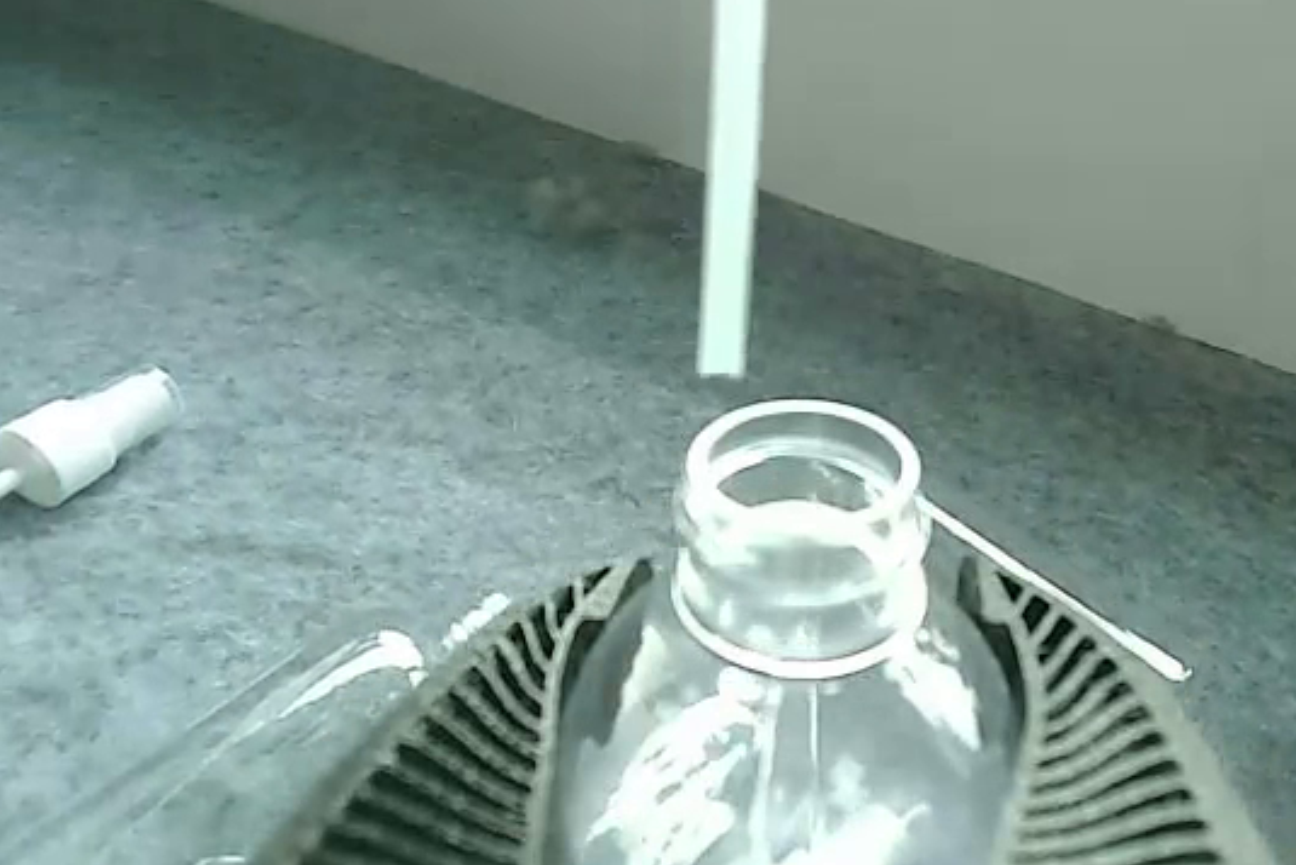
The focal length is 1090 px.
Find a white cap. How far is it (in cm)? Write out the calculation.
Location: (66, 444)
Endpoints: (56, 399), (95, 477)
Span in pixels = √((95 − 56)² + (477 − 399)²) = 87 px
True span ≈ 2.3 cm
Depth = focal length × true span / span in pixels = 1090 × 2.3 / 87 = 28.8 cm
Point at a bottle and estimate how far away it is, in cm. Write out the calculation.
Location: (788, 730)
Endpoints: (577, 677), (1004, 677)
Span in pixels = 1004 − 577 = 427 px
True span ≈ 4.5 cm
Depth = focal length × true span / span in pixels = 1090 × 4.5 / 427 = 11.5 cm
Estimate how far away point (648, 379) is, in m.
0.370
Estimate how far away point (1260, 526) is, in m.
0.357
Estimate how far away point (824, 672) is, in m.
0.111
